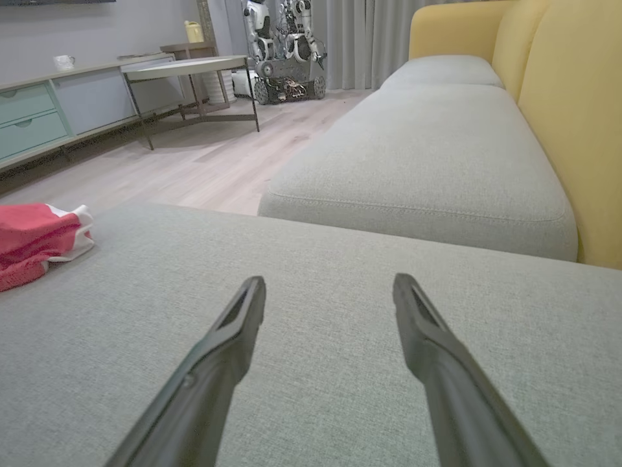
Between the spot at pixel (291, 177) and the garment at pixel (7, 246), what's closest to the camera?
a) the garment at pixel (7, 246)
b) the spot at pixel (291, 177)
a)
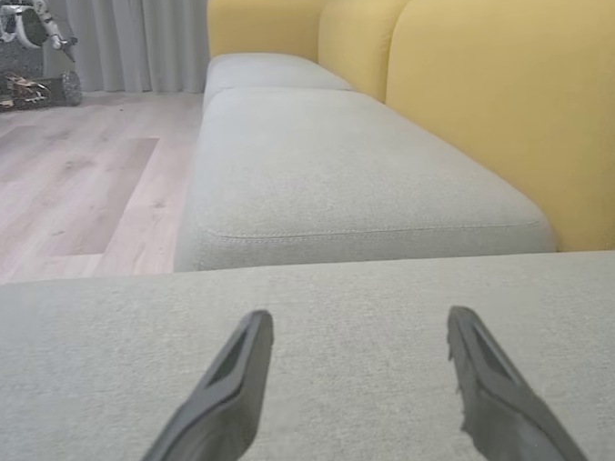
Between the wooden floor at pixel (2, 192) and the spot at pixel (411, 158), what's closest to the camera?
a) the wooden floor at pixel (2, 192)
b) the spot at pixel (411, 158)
b)
